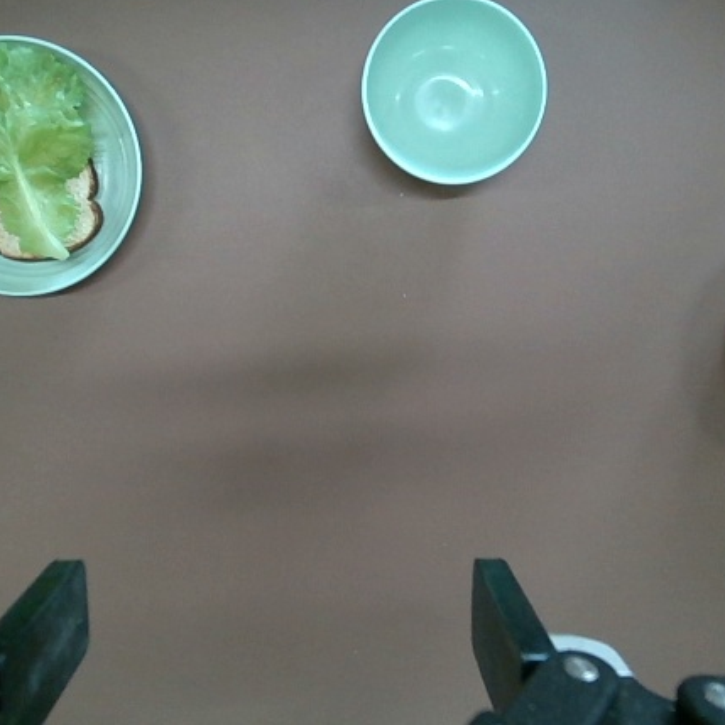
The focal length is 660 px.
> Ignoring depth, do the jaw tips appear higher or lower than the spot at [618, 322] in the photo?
Lower.
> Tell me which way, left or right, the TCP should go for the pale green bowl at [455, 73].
Right!
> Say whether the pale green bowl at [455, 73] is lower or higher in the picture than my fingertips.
Higher.
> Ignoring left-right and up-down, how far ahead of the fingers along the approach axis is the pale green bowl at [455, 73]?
Approx. 36.0 centimeters.
